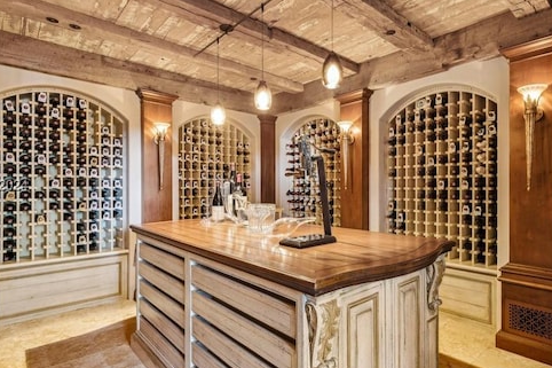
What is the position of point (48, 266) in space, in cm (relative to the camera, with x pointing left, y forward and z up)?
(243, 391, -89)

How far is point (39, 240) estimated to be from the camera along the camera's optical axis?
13.1 ft

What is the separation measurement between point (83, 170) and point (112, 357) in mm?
2178

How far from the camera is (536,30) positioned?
265 cm

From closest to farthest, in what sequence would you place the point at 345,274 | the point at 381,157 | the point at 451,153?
the point at 345,274 → the point at 451,153 → the point at 381,157

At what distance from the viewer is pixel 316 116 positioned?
198 inches

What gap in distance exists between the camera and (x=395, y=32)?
304 cm

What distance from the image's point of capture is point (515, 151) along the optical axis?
8.99 feet

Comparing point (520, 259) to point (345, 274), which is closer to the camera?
point (345, 274)

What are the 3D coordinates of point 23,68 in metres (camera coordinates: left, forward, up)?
(2.54, 3.73, 1.17)

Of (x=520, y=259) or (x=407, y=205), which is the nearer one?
(x=520, y=259)

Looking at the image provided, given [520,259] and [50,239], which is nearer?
[520,259]

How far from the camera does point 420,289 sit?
6.12ft

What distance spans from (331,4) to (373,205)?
2.39 m

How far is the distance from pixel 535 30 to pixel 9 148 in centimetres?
506

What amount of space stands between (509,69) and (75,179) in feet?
15.2

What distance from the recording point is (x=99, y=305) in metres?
4.18

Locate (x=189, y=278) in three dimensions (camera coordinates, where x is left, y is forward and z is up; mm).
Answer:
(518, 2131, -575)

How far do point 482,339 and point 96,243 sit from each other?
4296 millimetres

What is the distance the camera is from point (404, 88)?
378cm

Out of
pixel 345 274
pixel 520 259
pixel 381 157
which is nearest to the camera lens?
pixel 345 274

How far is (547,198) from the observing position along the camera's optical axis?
2554mm

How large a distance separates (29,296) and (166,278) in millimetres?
2325
